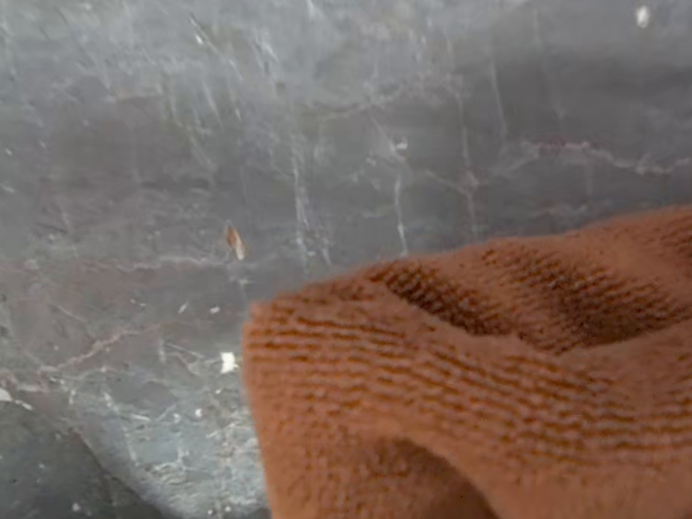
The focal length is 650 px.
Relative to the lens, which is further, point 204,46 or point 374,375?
point 204,46

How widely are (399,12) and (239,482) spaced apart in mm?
100

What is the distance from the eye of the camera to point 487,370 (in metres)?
0.076

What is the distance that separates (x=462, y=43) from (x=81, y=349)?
10.8cm

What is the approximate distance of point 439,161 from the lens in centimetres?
12.6

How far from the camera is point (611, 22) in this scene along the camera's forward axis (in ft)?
0.366

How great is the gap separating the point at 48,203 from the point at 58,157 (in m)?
0.010

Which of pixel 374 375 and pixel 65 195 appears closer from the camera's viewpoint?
pixel 374 375

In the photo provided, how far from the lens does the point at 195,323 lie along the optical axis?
0.493 feet

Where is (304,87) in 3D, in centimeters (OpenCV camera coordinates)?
(-0.7, -3.1, 13.4)

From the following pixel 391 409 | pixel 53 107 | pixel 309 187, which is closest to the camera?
pixel 391 409

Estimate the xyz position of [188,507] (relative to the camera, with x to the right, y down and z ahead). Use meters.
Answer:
(-0.037, 0.056, 0.158)

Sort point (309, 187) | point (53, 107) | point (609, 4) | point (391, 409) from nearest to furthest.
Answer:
point (391, 409)
point (609, 4)
point (309, 187)
point (53, 107)

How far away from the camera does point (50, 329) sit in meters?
0.166

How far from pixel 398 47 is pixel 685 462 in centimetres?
8.5

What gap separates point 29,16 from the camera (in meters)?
0.157

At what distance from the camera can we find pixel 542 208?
0.119m

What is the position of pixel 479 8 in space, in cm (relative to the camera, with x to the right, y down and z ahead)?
(2.5, -4.1, 12.0)

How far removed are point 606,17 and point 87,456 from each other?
147 mm

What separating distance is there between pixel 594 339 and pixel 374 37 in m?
0.068

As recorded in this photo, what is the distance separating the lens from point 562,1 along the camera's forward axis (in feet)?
0.375

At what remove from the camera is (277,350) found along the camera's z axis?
0.081m

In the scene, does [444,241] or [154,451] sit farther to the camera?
[154,451]
